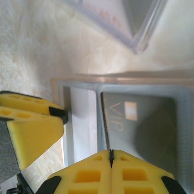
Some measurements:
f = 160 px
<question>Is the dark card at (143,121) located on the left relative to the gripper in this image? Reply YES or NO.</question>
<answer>NO</answer>
